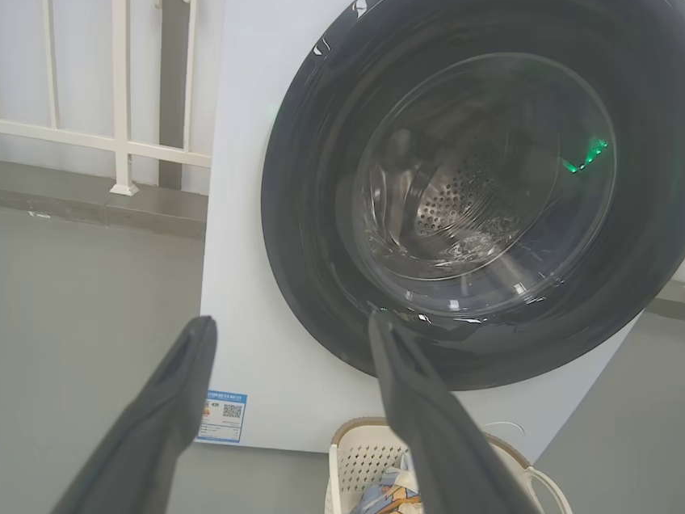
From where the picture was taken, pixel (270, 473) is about 59 centimetres away.
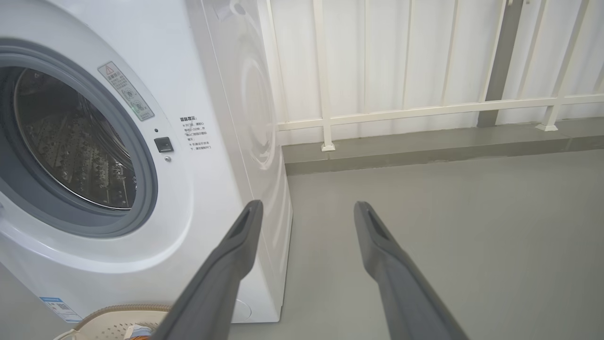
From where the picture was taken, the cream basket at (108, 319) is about 49 centimetres away.
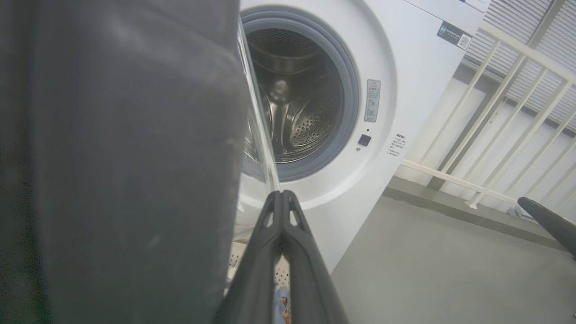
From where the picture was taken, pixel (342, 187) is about 52 centimetres away.
